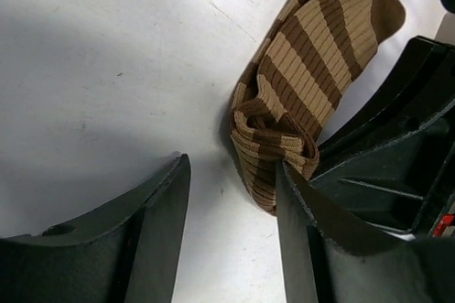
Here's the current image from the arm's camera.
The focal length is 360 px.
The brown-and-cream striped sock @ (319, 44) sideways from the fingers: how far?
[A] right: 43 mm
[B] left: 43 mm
A

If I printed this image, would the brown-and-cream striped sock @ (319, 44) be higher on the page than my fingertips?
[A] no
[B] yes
B

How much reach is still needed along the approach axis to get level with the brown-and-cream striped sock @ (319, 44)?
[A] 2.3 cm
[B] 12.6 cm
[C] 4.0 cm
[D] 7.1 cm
D

